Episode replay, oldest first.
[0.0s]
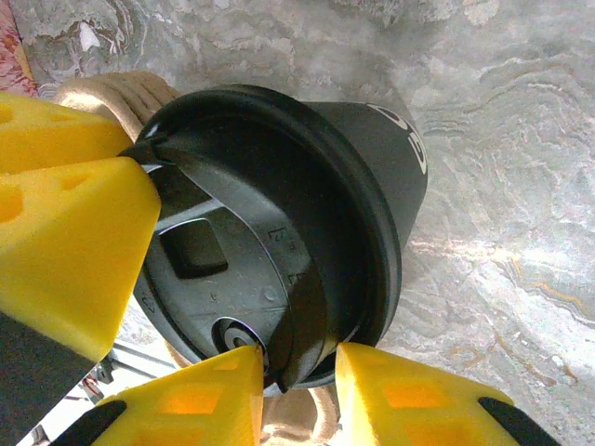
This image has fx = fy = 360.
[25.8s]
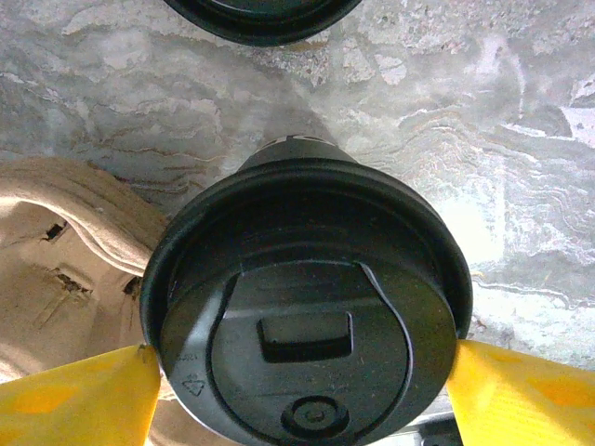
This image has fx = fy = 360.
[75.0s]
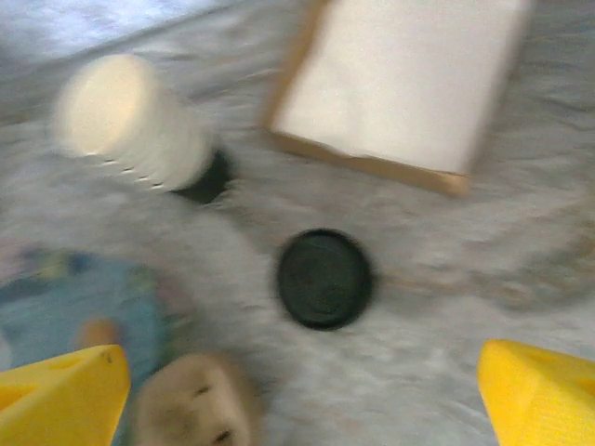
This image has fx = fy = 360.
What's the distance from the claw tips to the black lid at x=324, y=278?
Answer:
20.7 centimetres
